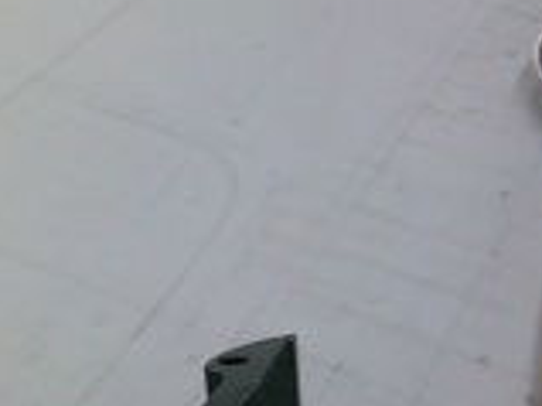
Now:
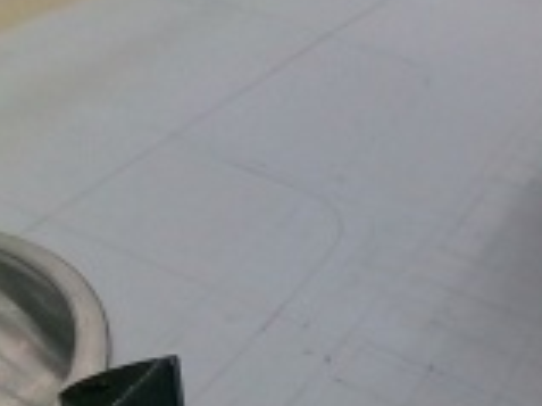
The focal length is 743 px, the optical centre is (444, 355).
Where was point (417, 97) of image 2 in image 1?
[333, 4]
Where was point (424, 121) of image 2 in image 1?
[340, 35]
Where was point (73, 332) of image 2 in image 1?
out of view
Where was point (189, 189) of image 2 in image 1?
[53, 149]
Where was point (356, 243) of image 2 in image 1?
[253, 208]
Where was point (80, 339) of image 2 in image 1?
out of view
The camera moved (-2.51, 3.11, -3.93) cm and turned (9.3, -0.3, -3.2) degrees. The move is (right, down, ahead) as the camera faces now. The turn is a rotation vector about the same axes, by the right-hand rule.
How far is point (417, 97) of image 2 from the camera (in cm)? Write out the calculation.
Same point in image 1: (333, 4)
Lens distortion: small
With the camera's turn undone = (333, 4) rotated by (-9.3, 0.3, 3.2) degrees = (359, 137)
Parallax in x = 359 − 417 = -58 px
Pixels from centre = 359 − 444 = -85 px
Depth = (focal length × move right − pixels from centre × move ahead) / parallax = (743 × (-2.51) − (-85) × (-3.93)) / (-58) = (-1864.93 − 334.05) / (-58) = -2198.98 / (-58) = 37.9 cm
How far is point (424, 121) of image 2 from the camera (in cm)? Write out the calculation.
Same point in image 1: (340, 35)
Lens distortion: small
With the camera's turn undone = (340, 35) rotated by (-9.3, 0.3, 3.2) degrees = (363, 165)
Parallax in x = 363 − 424 = -61 px
Pixels from centre = 363 − 444 = -81 px
Depth = (focal length × move right − pixels from centre × move ahead) / parallax = (743 × (-2.51) − (-81) × (-3.93)) / (-61) = (-1864.93 − 318.33) / (-61) = -2183.26 / (-61) = 35.8 cm
